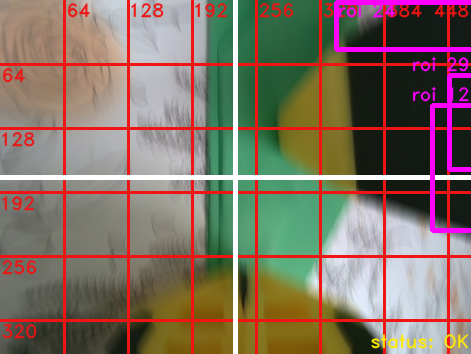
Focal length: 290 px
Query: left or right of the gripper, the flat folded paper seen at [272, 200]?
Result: Right.
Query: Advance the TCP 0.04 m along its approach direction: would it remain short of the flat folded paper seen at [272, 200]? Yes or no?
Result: No.
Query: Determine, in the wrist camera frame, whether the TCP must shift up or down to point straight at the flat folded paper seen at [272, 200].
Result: Up.
